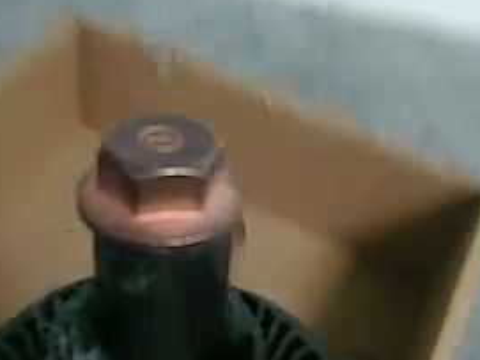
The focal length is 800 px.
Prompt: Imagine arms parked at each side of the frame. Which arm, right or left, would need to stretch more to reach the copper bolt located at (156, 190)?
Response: right

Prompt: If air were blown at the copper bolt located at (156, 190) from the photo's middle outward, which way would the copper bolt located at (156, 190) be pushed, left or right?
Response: left

